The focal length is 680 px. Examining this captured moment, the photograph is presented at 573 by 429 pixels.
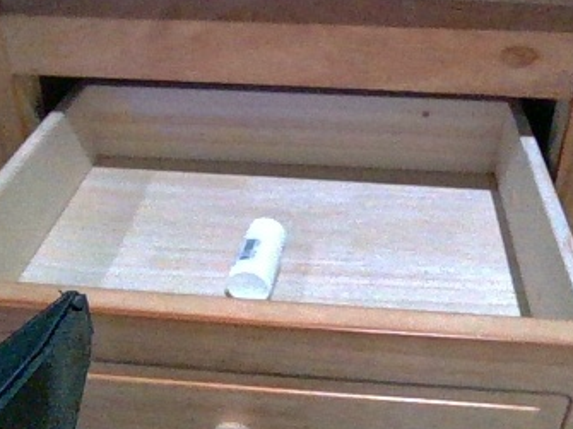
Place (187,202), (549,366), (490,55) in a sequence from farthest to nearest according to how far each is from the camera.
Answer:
1. (187,202)
2. (490,55)
3. (549,366)

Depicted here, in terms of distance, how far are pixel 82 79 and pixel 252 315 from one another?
0.295m

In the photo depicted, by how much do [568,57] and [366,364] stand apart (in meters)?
0.254

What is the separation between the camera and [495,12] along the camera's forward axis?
0.411 m

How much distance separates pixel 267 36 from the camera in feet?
1.430

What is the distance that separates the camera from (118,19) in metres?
0.443

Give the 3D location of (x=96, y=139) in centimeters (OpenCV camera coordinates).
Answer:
(-15.0, -6.0, 53.9)

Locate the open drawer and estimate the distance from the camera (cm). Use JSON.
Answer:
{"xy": [445, 404], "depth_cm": 30.4}

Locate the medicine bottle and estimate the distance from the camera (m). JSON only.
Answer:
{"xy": [259, 257], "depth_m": 0.434}

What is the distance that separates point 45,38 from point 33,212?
0.119m

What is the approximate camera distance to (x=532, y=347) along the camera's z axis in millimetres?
280

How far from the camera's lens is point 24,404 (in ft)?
0.273

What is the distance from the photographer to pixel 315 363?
29.8 cm

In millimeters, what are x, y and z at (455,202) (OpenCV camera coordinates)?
(129, -9, 515)

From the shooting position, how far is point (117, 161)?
0.564 metres

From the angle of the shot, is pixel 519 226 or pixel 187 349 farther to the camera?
pixel 519 226

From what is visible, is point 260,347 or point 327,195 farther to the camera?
point 327,195

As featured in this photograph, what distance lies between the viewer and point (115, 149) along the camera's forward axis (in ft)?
1.790
